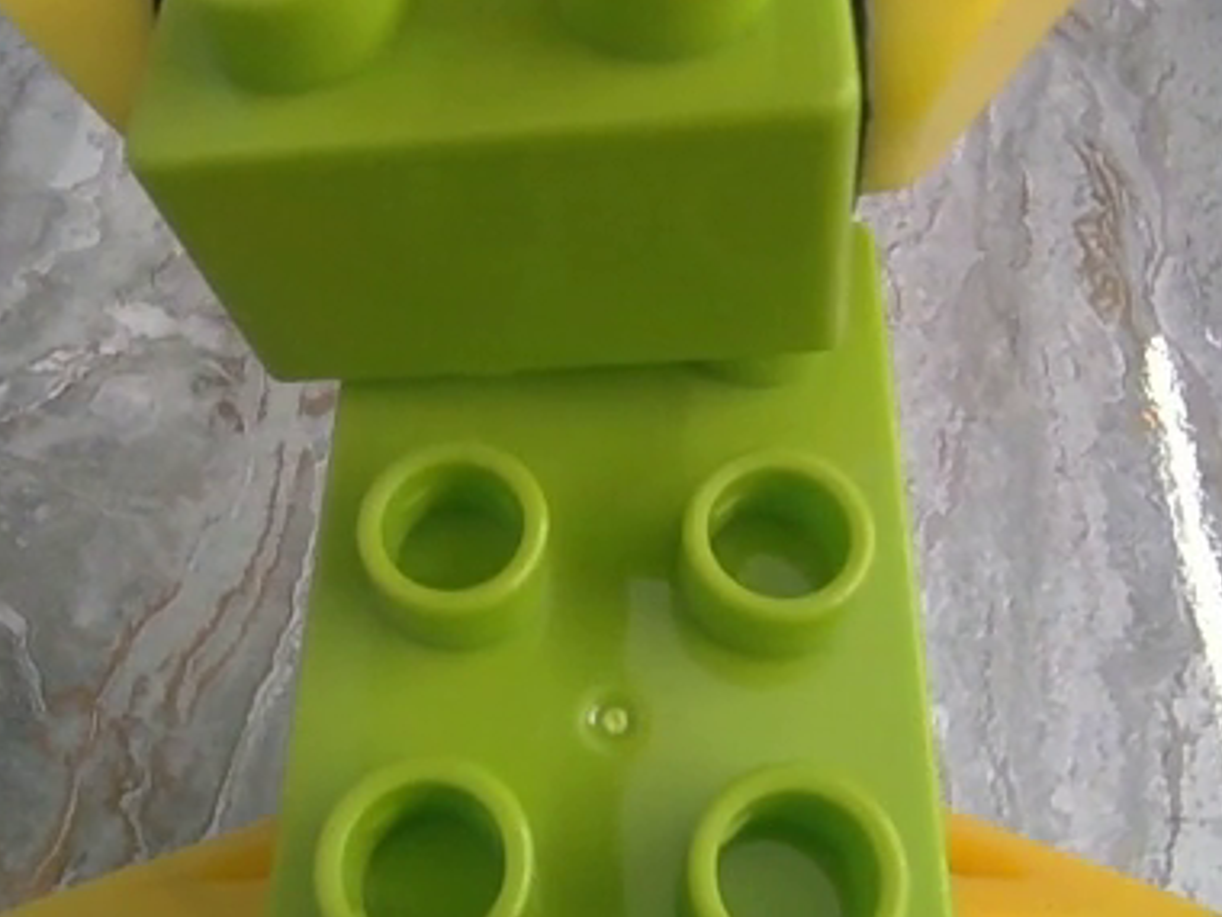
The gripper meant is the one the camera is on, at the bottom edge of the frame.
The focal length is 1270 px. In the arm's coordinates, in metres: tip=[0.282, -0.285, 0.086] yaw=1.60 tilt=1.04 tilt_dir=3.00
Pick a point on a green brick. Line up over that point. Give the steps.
Green brick: pixel (483, 185)
Spot straight below the gripper: (599, 879)
Offset right in the image ~ -0.021 m
Offset up in the image ~ 0.017 m
Image right, in the arm's axes = (cos(yaw), sin(yaw)) = (cos(1.60), sin(1.60)) = (-0.029, 1.000)
Image up, in the arm's axes = (-sin(yaw), cos(yaw)) = (-1.000, -0.029)
Move = offset right * image right + offset up * image up = -0.021 * (-0.029, 1.000) + 0.017 * (-1.000, -0.029) = (-0.016, -0.021) m
Goal = tip + move = (0.282, -0.285) + (-0.016, -0.021) = (0.266, -0.306) m
Distance to move = sqrt((-0.016)**2 + (-0.021)**2) = 0.026 m
Lined up before the move (within 0.02 m)? 0.026 >= 0.02, so no
